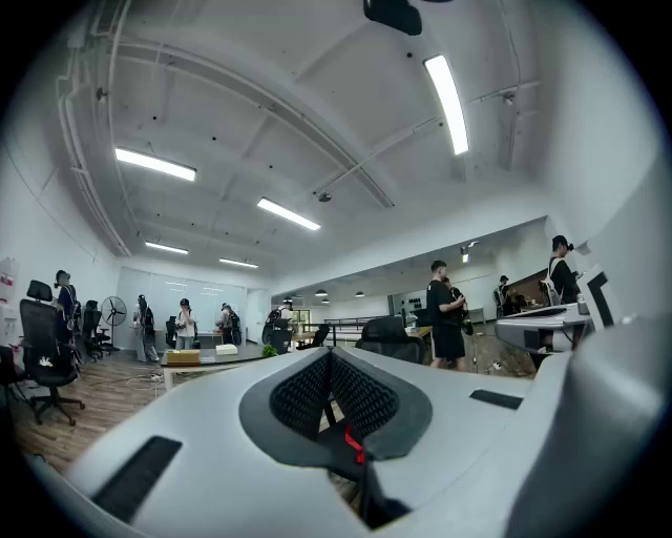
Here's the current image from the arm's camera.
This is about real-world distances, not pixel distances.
pixel (218, 288) to pixel (314, 284) straight line ... 3.54 m
lens-to-pixel (309, 236) distance ... 5.06 m
pixel (387, 227) distance from viewpoint ... 3.32 m
